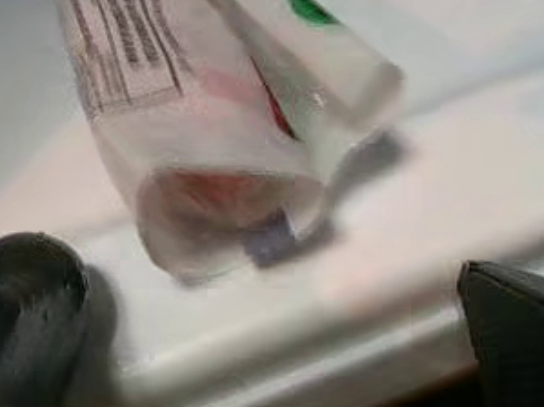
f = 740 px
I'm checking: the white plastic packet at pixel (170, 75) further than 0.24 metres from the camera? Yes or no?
no
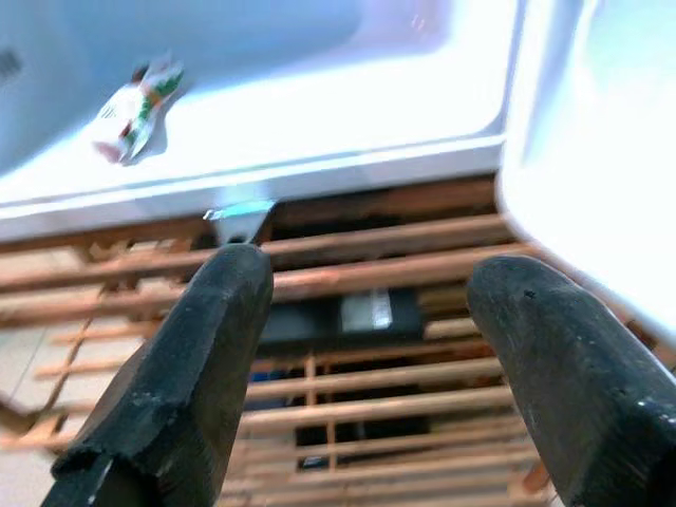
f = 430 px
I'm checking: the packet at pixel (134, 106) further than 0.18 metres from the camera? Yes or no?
yes
